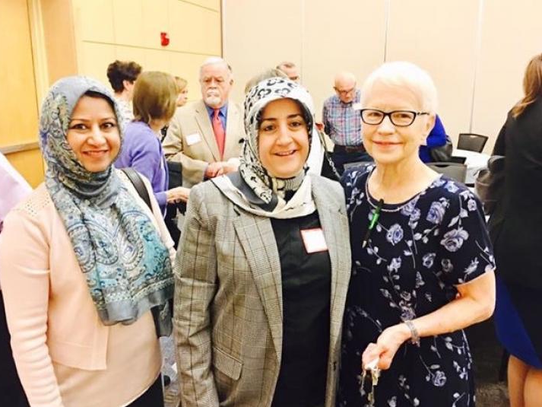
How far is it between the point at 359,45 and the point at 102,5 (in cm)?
373

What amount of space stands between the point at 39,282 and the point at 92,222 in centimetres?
19

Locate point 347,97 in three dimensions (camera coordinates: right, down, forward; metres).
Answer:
(0.87, -1.22, 5.56)

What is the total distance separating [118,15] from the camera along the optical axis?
16.0 ft

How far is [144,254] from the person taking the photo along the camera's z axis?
1330mm

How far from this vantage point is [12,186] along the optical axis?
4.75ft

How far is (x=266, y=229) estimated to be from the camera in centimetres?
122

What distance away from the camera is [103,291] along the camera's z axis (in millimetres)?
1193

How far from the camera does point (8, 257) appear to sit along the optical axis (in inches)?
44.4

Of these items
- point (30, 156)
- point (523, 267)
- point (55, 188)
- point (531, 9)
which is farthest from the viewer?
point (531, 9)

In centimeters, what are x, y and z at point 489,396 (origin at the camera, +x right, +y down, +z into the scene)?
(115, 101, 255)

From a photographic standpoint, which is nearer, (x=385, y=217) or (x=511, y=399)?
(x=385, y=217)

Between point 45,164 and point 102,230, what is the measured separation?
0.77ft

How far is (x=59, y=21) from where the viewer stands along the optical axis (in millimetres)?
4169

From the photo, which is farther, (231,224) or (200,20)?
(200,20)

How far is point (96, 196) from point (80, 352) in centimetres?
41

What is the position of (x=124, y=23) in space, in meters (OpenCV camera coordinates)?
(-1.52, -1.87, 5.00)

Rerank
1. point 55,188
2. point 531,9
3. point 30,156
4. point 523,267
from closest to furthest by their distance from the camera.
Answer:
point 55,188, point 523,267, point 30,156, point 531,9

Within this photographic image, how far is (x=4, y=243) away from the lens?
44.6 inches

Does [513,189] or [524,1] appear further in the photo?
[524,1]

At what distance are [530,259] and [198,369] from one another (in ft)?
4.22

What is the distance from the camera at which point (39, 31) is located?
4.18m

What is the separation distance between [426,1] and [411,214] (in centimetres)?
622
